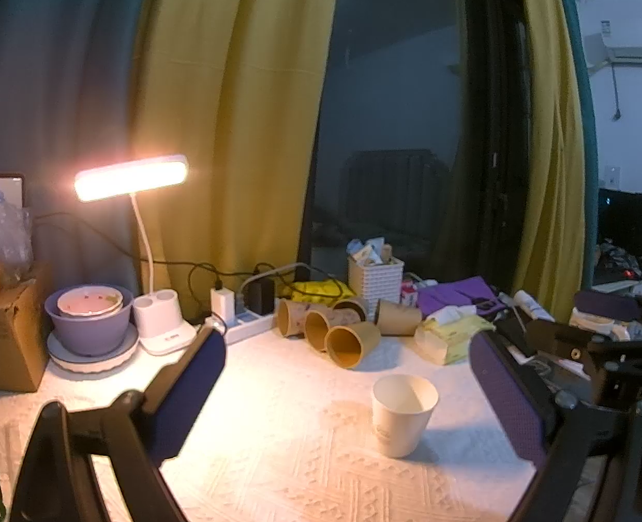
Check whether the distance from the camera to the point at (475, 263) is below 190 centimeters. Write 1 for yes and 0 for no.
1
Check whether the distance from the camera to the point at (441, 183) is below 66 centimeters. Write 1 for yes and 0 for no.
0
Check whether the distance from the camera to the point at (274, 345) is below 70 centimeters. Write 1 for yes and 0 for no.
1
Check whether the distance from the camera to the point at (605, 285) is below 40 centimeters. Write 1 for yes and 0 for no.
0
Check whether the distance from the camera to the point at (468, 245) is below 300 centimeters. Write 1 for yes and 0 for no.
1
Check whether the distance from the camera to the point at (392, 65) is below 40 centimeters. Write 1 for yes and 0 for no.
0
